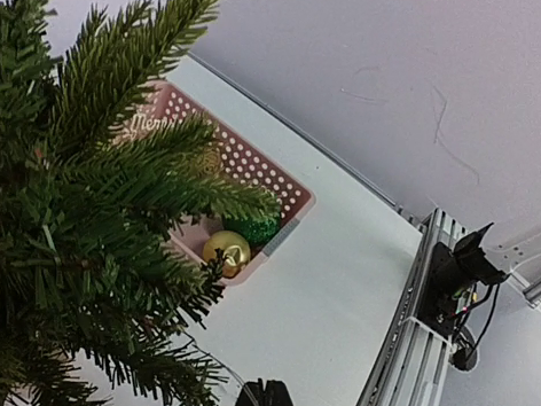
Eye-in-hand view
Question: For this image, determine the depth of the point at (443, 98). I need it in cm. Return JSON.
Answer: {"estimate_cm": 64.6}

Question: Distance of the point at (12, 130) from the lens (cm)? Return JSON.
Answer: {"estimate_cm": 9.5}

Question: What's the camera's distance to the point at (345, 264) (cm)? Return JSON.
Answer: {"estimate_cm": 58.9}

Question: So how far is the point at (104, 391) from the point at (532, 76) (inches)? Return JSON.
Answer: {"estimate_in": 30.1}

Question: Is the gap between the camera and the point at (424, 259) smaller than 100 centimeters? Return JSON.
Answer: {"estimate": true}

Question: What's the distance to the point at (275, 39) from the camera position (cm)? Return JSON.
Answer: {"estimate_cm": 73.3}

